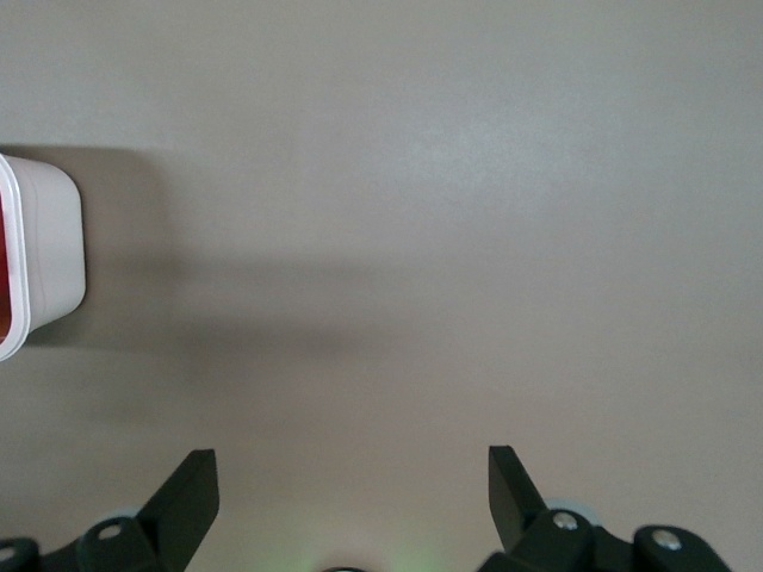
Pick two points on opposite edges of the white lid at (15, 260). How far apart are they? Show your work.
Real size ≈ 17.7 cm
Opposite edges: (15, 178), (15, 352)
Apparent size = 352 - 178 = 174 px
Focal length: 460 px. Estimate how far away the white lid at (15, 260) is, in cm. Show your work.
Distance = focal length * real size / apparent size = 460 * 17.7 / 174 = 46.8 cm
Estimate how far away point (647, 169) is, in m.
0.552
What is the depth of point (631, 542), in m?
0.103
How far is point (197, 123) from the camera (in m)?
0.565
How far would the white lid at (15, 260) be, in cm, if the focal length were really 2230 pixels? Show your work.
Distance = focal length * real size / apparent size = 2230 * 17.7 / 174 = 226.8 cm
